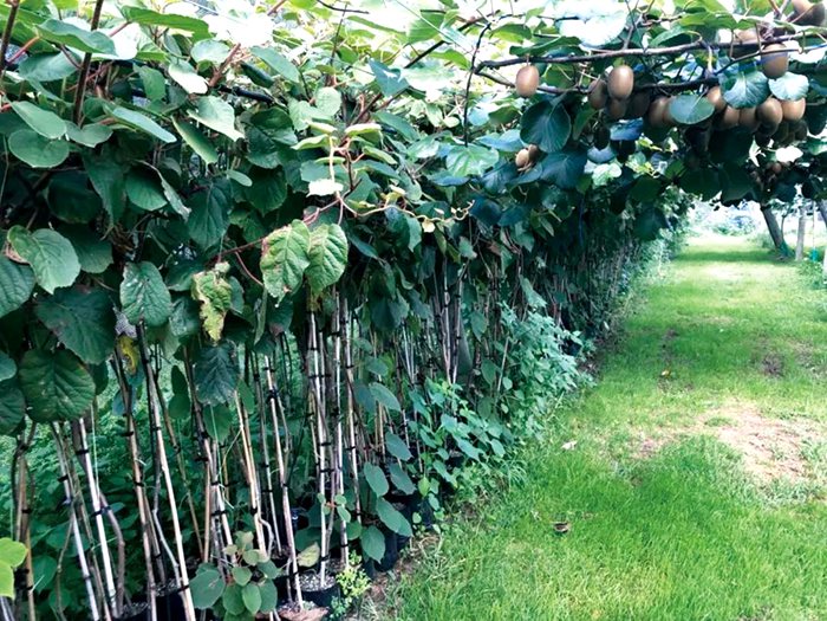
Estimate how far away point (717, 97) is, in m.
1.369
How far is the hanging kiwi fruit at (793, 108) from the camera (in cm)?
136.2
